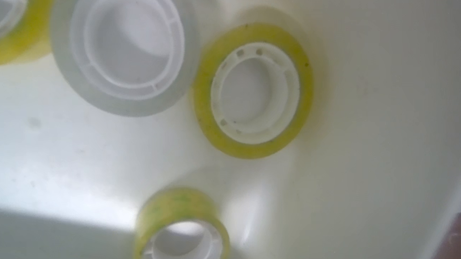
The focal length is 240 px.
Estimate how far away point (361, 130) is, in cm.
8.3
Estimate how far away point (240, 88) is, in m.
0.098
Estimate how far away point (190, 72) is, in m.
0.082
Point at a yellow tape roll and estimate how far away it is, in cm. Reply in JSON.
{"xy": [249, 40], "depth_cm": 8.5}
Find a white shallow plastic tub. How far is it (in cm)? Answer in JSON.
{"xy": [19, 178], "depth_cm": 10.0}
